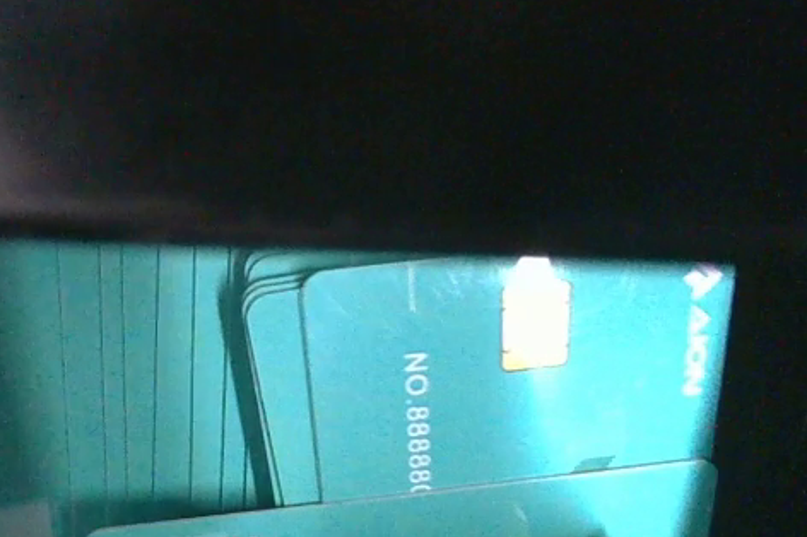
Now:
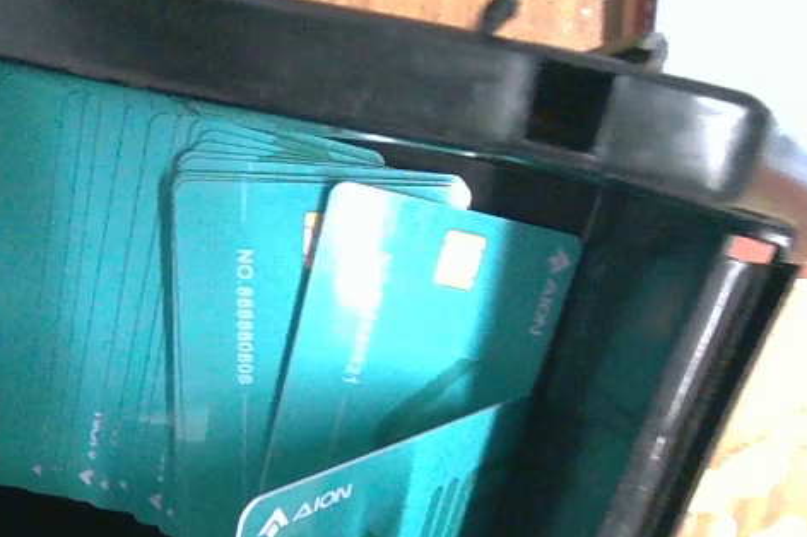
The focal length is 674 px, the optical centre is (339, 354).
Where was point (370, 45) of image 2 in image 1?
moved
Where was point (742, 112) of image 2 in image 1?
out of view
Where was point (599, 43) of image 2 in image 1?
out of view
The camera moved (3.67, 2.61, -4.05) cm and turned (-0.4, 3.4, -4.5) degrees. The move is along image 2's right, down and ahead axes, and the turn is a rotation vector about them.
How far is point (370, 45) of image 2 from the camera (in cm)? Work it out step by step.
In image 1: it moved, so can't triangulate
Depth by eye ≈ 5.8 cm
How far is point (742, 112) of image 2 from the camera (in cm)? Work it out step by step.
In image 1: out of view, so can't triangulate
Depth by eye ≈ 5.7 cm
